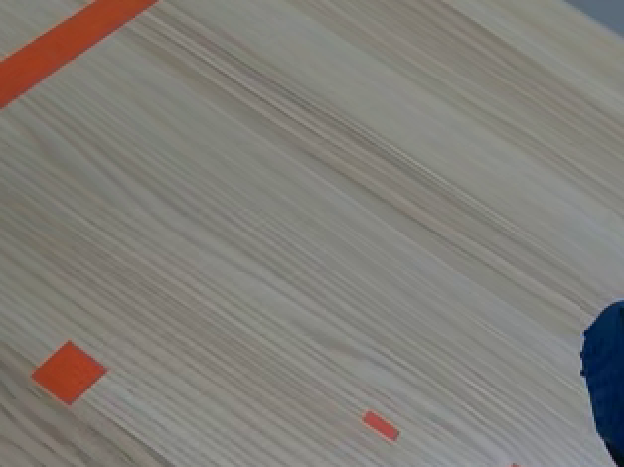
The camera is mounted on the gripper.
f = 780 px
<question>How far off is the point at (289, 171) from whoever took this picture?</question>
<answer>About 36.5 cm</answer>
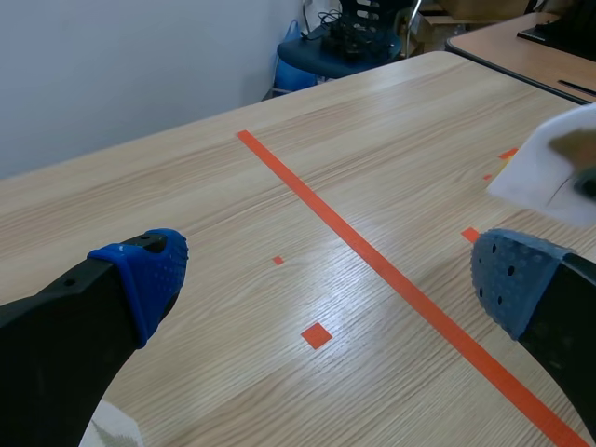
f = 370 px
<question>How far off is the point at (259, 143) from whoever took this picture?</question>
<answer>About 51.5 cm</answer>
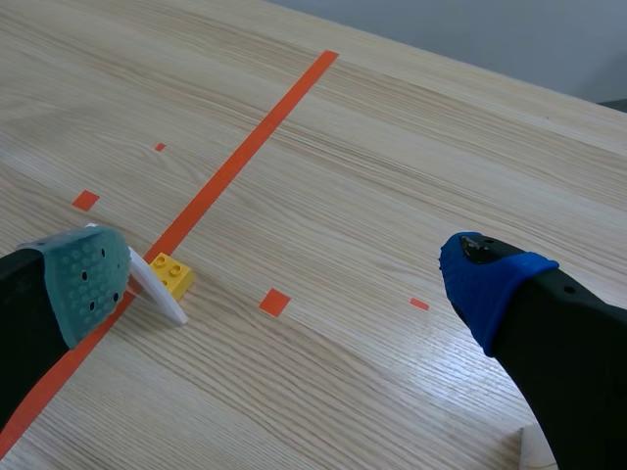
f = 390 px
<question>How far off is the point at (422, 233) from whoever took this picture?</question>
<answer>About 35.3 cm</answer>
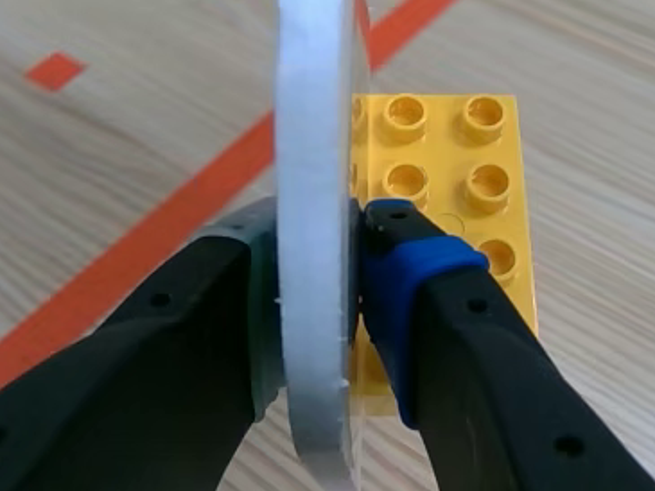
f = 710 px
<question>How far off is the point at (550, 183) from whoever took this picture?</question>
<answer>About 25.7 cm</answer>
